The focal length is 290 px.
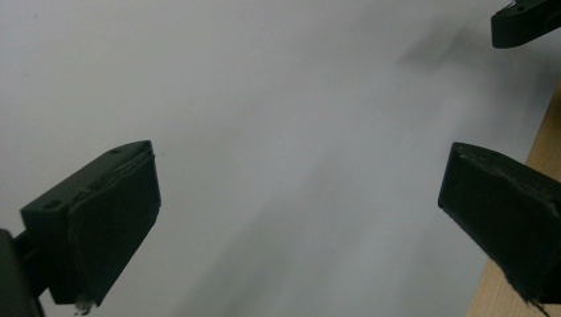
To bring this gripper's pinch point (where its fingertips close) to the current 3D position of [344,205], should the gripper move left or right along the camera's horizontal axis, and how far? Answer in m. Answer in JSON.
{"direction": "right", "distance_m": 0.028}

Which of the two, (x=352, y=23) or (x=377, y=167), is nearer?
(x=377, y=167)

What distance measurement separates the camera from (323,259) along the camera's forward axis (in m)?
0.150

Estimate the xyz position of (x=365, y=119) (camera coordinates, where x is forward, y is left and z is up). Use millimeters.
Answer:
(205, -61, 28)

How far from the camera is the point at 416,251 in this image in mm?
156

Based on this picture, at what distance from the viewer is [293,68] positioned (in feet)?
0.756

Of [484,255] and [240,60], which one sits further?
[240,60]

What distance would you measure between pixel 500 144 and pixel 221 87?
0.205m

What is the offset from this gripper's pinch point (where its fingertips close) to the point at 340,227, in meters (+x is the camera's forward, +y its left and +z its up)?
(0.049, -0.024, -0.037)

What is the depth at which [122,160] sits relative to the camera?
7.7 cm

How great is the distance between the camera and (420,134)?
20.2 centimetres

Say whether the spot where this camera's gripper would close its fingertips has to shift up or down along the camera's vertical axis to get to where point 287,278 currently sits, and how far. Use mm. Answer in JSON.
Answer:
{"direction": "down", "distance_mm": 58}

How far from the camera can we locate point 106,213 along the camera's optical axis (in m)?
0.067

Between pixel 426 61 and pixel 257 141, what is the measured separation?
0.170m

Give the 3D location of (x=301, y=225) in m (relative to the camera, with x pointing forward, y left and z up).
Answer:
(0.159, -0.011, -0.037)

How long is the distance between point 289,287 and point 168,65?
18.4cm

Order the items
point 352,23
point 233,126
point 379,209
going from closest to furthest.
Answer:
point 379,209, point 233,126, point 352,23

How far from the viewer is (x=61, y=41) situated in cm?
23.1

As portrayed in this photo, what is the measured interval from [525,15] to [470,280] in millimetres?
140

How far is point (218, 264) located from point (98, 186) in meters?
0.092

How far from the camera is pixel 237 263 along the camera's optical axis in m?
0.146

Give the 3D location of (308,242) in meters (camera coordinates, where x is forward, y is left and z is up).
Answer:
(0.154, -0.015, -0.045)

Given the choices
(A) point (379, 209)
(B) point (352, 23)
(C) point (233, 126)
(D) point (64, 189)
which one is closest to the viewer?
(D) point (64, 189)

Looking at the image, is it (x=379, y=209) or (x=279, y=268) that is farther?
(x=379, y=209)

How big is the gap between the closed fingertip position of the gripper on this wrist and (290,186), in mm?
62

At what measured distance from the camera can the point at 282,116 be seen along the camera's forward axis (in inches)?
7.93

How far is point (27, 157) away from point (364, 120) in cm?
21.6
